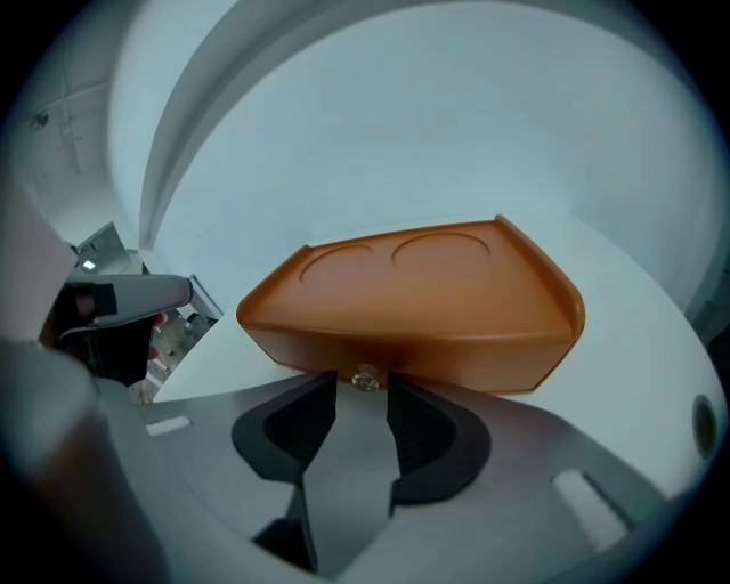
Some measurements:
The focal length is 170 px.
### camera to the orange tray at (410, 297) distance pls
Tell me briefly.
Looking through the camera, the orange tray at (410, 297) is about 10.9 centimeters away.

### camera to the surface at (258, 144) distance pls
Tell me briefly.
Looking through the camera, the surface at (258, 144) is about 42.0 centimeters away.

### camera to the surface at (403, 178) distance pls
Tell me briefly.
Looking through the camera, the surface at (403, 178) is about 38.9 centimeters away.

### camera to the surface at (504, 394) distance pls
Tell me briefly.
Looking through the camera, the surface at (504, 394) is about 9.3 centimeters away.

